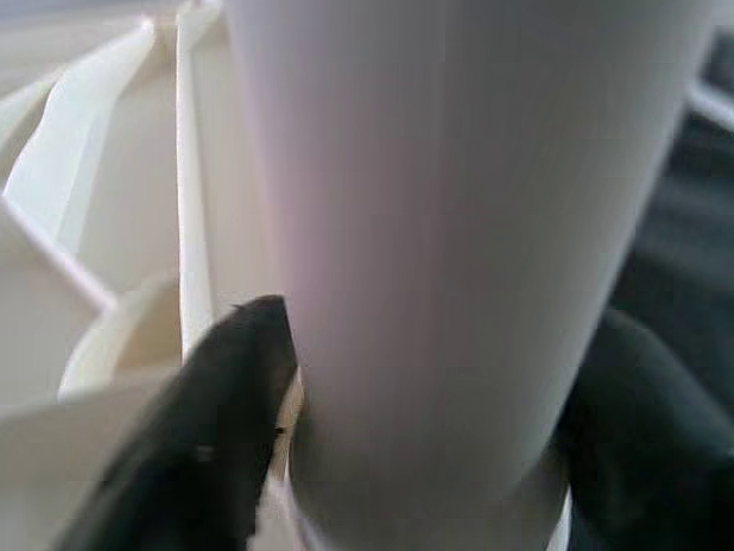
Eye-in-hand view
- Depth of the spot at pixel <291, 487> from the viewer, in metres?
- approx. 0.08 m
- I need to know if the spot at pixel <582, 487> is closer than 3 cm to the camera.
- no
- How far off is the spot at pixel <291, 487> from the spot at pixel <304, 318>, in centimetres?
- approx. 3 cm
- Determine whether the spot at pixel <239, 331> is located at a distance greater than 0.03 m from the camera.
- yes
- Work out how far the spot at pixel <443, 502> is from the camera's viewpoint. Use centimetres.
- approx. 6 cm
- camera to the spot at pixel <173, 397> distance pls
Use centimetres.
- approx. 6 cm
